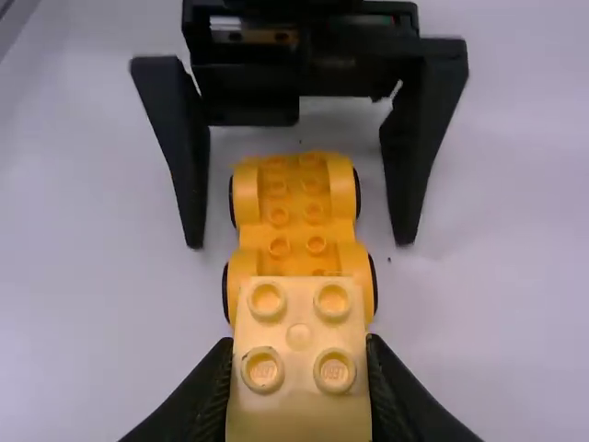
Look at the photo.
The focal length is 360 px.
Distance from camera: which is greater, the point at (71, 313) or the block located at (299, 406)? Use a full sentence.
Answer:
Ranking the point at (71, 313) and the block located at (299, 406) by depth, the farther comes out as the point at (71, 313).
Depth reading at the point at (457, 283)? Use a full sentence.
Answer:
The distance from the camera to the point at (457, 283) comes out to 0.165 meters.
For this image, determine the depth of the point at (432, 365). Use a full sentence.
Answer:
The distance between the lens and the point at (432, 365) is 0.147 meters.
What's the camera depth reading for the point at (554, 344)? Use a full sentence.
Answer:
The scene depth at the point at (554, 344) is 0.149 meters.
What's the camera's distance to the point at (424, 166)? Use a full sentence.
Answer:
The point at (424, 166) appears at a camera distance of 0.153 meters.
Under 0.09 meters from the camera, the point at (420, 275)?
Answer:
no
